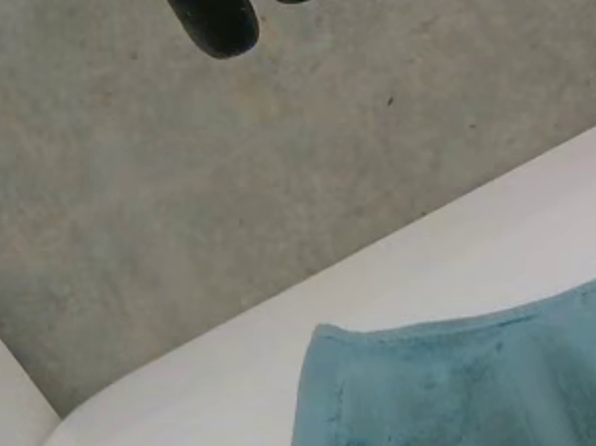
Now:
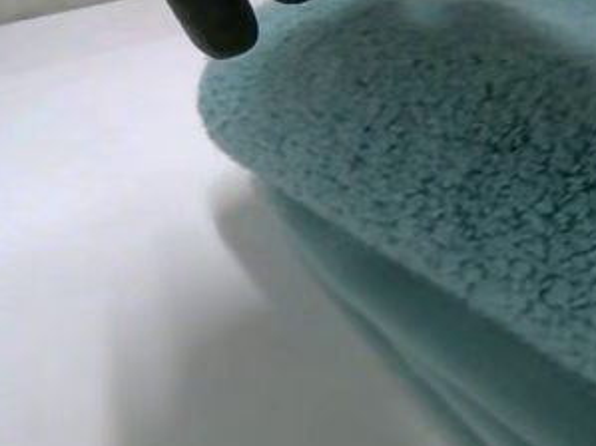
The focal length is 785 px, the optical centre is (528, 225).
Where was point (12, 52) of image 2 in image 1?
[494, 209]
